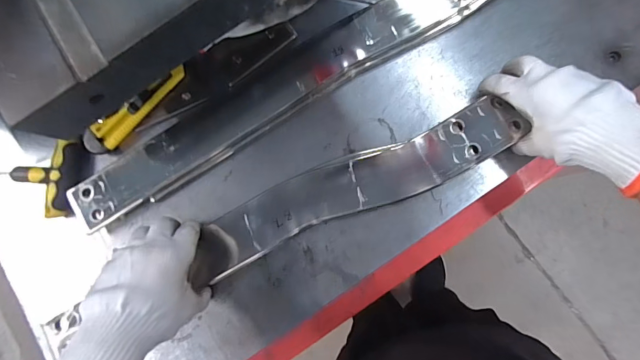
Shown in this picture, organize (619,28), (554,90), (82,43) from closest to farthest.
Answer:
(554,90) < (82,43) < (619,28)

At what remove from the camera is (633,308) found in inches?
44.15

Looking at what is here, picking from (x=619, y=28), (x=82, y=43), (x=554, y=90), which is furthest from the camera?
(x=619, y=28)

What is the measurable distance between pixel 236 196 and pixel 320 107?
0.465 ft

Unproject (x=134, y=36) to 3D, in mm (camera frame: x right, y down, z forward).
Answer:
(-157, -124, 334)

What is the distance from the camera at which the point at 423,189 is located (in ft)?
1.294

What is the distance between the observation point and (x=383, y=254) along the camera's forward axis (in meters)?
0.423

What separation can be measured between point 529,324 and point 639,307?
333mm

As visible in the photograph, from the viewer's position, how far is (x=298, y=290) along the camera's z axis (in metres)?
0.436

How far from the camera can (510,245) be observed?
48.20 inches

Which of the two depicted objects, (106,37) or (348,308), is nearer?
(106,37)

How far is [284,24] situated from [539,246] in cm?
115.7

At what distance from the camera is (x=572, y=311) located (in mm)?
1194

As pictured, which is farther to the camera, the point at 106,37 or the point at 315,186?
the point at 315,186

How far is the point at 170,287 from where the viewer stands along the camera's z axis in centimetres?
36.3

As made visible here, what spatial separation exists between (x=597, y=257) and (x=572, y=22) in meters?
1.052

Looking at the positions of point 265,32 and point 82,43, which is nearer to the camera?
point 82,43

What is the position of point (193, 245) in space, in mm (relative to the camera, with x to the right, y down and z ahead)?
(-124, 63, 399)

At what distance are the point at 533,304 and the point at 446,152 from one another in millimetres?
1100

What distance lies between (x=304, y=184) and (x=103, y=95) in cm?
20.9

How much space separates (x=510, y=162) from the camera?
1.317ft

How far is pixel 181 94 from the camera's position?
0.477 m

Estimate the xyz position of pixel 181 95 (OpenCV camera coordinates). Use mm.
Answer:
(-166, -105, 477)
